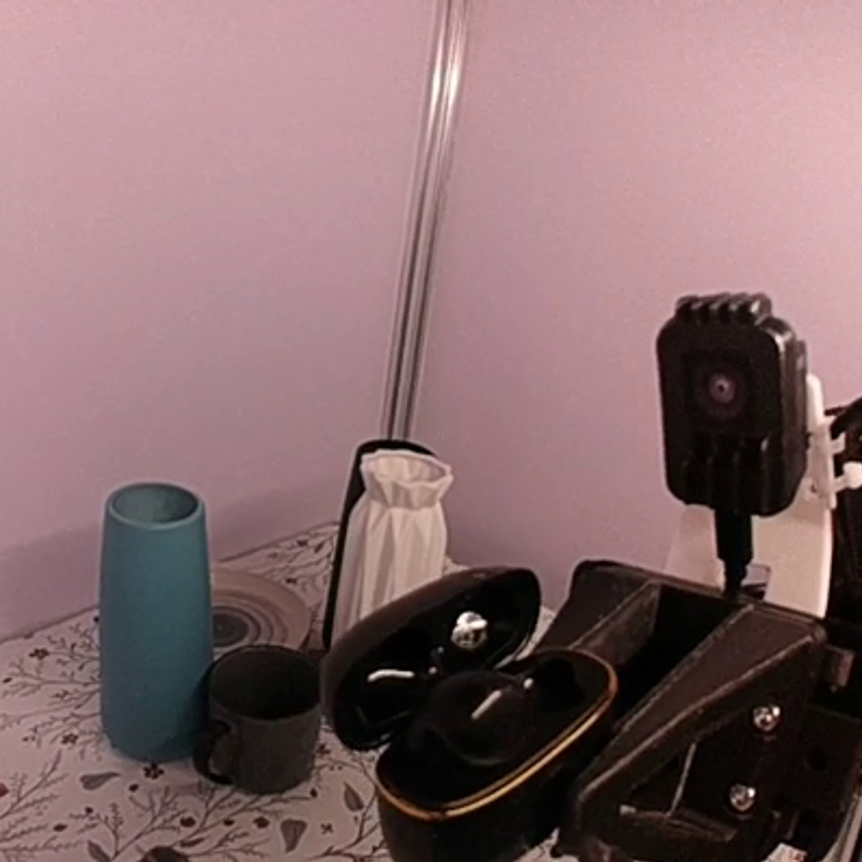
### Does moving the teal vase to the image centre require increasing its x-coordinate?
Yes

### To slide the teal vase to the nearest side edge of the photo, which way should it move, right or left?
Left

